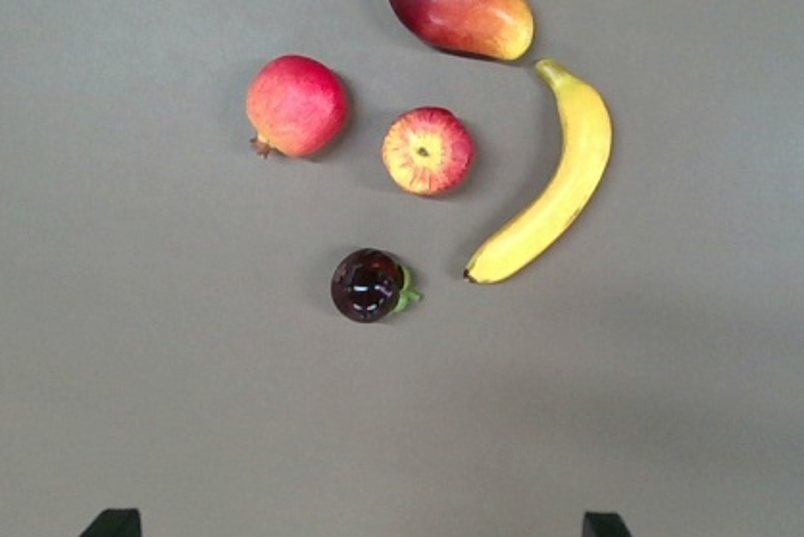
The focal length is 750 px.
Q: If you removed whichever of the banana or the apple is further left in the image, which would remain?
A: the banana
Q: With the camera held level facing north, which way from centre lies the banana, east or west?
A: east
